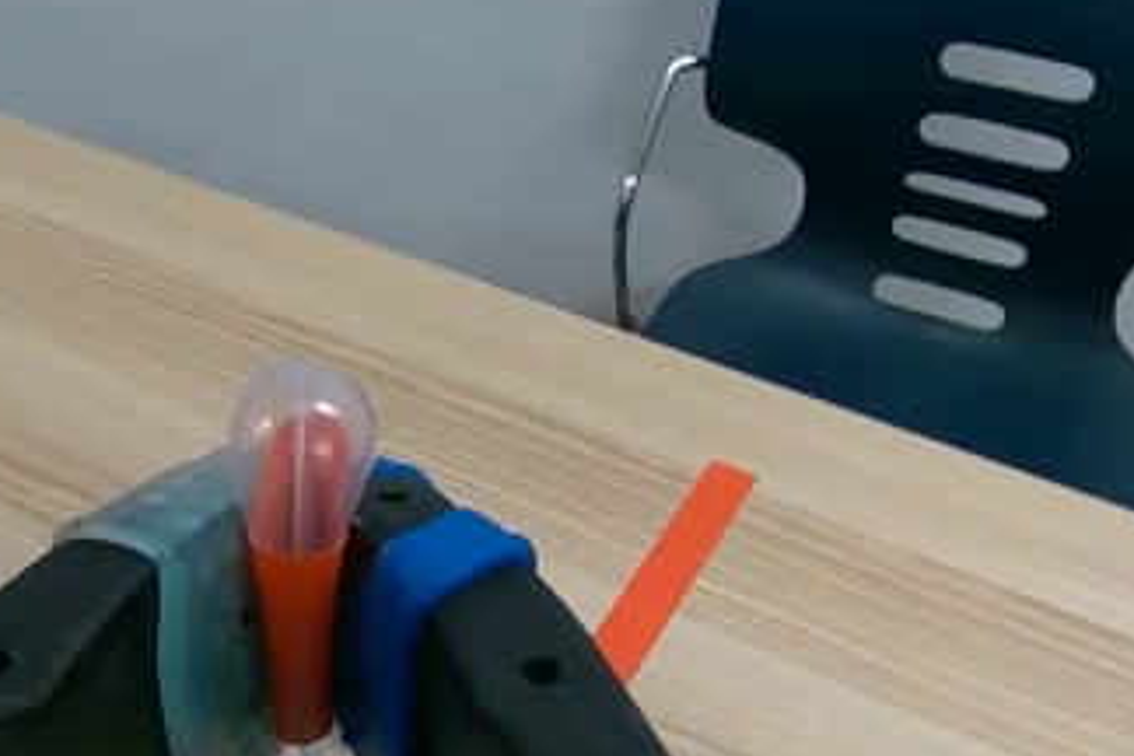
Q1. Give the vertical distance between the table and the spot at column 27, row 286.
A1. 0.0 centimeters.

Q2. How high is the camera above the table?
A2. 35.8 centimeters.

